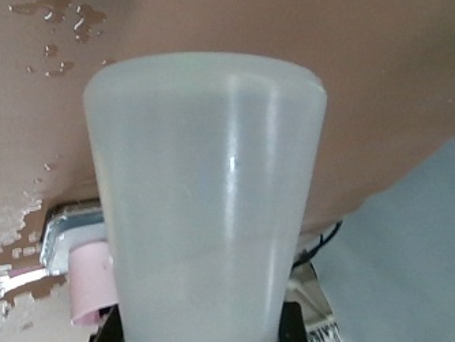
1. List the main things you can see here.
Translucent whitish container, pink cylindrical object, shiny metallic-edged object, dark cable, liquid droplets
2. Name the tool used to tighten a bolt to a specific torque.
Torque wrench
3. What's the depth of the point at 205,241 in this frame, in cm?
11.8
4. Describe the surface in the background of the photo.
Smooth brown surface with wet droplets
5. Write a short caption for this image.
Translucent container close to the camera
